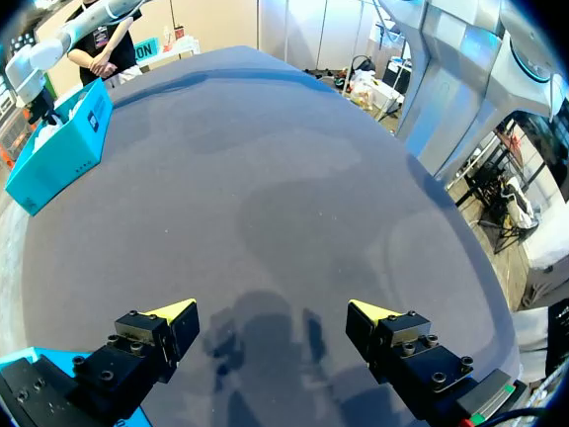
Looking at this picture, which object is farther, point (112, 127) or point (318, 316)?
point (112, 127)

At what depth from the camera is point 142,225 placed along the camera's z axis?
262 mm

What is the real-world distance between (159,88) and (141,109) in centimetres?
14.1

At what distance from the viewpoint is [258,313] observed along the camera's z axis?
217 millimetres

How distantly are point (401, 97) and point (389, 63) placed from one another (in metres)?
0.47

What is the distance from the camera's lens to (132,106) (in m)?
0.46

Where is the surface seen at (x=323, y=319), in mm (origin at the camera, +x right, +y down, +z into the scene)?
(47, 123, 218)

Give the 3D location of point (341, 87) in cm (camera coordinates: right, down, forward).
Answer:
(70.4, -153.6, 214.6)

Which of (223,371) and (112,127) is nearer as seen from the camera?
(223,371)

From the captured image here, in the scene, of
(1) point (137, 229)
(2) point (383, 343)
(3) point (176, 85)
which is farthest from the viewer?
(3) point (176, 85)

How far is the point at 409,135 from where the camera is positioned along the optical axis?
0.65 meters

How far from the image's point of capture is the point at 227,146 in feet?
1.17

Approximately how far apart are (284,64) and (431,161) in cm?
64.2

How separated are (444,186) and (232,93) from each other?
873 mm

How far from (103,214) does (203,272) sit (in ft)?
0.76

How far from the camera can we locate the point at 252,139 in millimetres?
369

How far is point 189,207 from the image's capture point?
0.934 feet

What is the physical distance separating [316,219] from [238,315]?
162 millimetres

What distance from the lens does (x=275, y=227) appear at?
0.28m

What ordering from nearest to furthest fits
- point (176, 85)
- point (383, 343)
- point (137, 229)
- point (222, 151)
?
point (383, 343), point (137, 229), point (222, 151), point (176, 85)

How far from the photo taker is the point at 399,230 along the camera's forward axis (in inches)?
11.34

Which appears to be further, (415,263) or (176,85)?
(176,85)

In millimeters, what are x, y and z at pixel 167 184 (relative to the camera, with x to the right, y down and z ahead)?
(-193, -51, 305)
